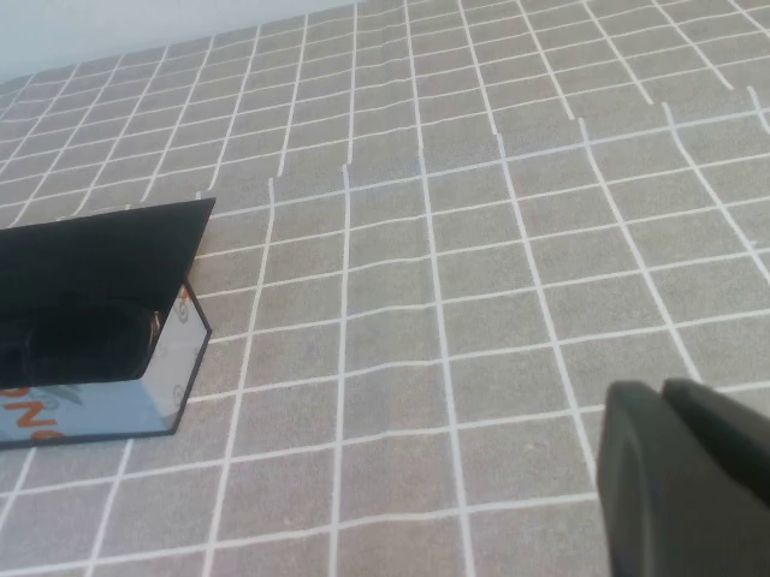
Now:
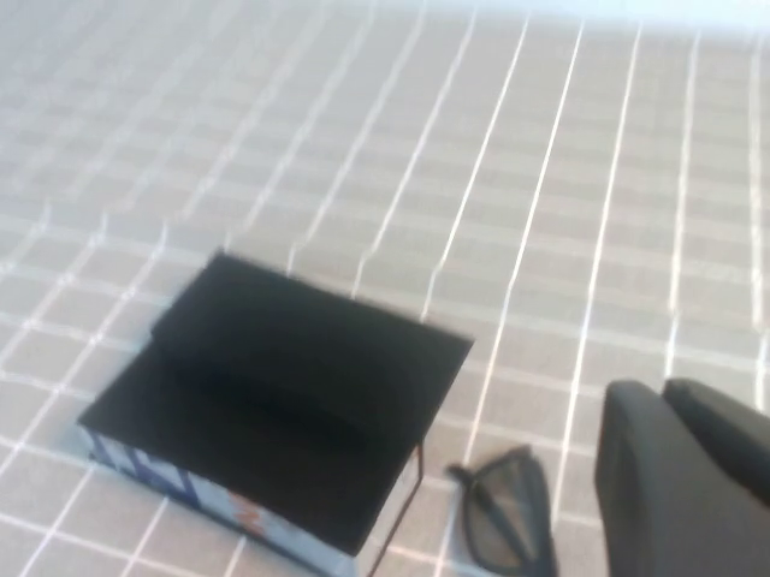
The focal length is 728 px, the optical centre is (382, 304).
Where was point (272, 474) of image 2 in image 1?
[39, 360]
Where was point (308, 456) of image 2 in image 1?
[75, 334]
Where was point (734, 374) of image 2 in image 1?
[481, 175]
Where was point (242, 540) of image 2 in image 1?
[32, 451]
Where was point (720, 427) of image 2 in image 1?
on the gripper
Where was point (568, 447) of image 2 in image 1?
[347, 272]
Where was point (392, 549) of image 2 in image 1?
[191, 401]
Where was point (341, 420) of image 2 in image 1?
[105, 298]
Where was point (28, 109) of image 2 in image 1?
out of view
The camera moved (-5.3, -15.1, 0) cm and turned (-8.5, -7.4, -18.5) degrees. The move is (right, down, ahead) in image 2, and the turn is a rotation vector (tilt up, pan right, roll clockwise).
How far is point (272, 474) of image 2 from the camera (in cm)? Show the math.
In image 1: (39, 360)
Lens distortion: small
Corrected for the turn = (39, 360) rotated by (8.5, 7.4, 18.5) degrees = (161, 161)
Parallax in y = 161 - 474 = -313 px
Pixels from centre = 161 - 304 = -143 px
Depth = (focal length × move down - pixels from centre × move ahead) / parallax = (728 × (-15.1) - (-143) × 0) / (-313) = (-10992.8 - 0) / (-313) = -10992.8 / (-313) = 35.1 cm
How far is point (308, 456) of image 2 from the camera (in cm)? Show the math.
In image 1: (75, 334)
Lens distortion: small
Corrected for the turn = (75, 334) rotated by (8.5, 7.4, 18.5) degrees = (199, 147)
Parallax in y = 147 - 456 = -309 px
Pixels from centre = 147 - 304 = -157 px
Depth = (focal length × move down - pixels from centre × move ahead) / parallax = (728 × (-15.1) - (-157) × 0) / (-309) = (-10992.8 - 0) / (-309) = -10992.8 / (-309) = 35.6 cm
